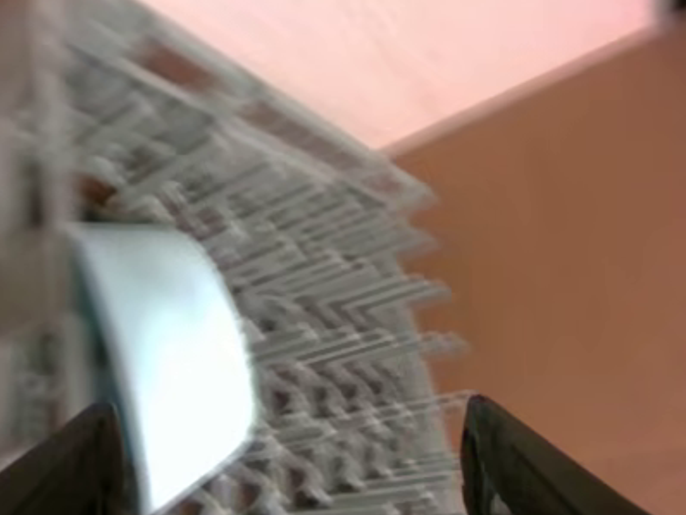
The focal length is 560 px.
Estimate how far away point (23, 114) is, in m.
0.216
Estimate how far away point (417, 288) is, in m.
0.562
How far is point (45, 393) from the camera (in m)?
0.186
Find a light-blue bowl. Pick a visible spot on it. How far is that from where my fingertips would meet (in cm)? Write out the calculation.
Where the fingertips would meet: pixel (279, 447), depth ≈ 9.5 cm
Light-blue bowl: pixel (166, 364), depth ≈ 18.8 cm
Ahead = object depth − fingertip depth = 18.8 − 9.5 = 9.3 cm
Right of the fingertips ≈ -3.8 cm
Down from the fingertips ≈ 0.6 cm
Distance = √(ahead² + right² + down²) = √(9.3² + (-3.8)² + 0.6²) = 10.1 cm
